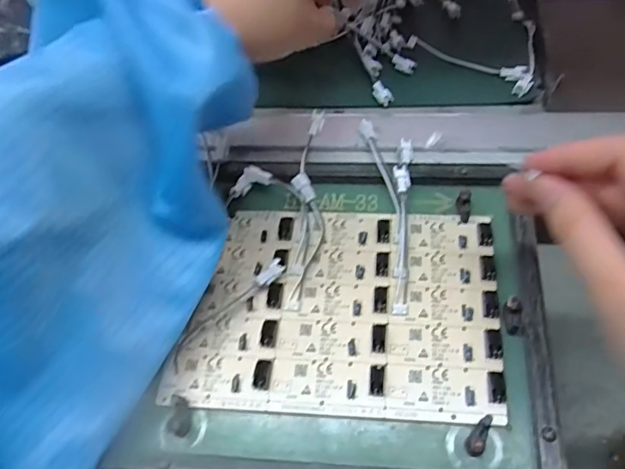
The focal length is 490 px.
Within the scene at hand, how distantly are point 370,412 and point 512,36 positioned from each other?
1.053ft

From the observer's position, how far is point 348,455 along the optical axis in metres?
0.26

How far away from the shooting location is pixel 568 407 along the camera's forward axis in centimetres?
34.0

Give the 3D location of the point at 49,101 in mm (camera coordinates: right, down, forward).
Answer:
(-104, -53, 203)

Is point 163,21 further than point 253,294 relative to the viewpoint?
No

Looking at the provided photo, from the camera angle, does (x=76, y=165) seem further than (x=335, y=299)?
No

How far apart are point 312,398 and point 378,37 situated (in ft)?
0.95

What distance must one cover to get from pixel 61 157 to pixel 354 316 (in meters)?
0.17

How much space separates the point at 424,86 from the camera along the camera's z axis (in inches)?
14.84

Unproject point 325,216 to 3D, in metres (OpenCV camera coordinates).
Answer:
(0.009, -0.013, 0.329)

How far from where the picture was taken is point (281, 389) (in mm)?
277

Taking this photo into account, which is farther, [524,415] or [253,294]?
[253,294]

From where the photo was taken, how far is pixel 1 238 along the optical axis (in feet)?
0.67

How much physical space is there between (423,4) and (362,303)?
28.4cm

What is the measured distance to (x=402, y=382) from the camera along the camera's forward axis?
26.9 cm

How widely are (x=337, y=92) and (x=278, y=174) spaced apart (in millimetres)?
97

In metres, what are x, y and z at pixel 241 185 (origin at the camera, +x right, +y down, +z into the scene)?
(-0.048, -0.033, 0.340)

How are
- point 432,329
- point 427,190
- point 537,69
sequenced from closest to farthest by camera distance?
1. point 432,329
2. point 427,190
3. point 537,69

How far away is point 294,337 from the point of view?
0.29 m

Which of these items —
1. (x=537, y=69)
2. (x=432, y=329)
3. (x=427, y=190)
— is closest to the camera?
(x=432, y=329)

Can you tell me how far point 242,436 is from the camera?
10.57 inches

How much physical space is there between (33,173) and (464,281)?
0.754ft

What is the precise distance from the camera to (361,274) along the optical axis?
305 mm
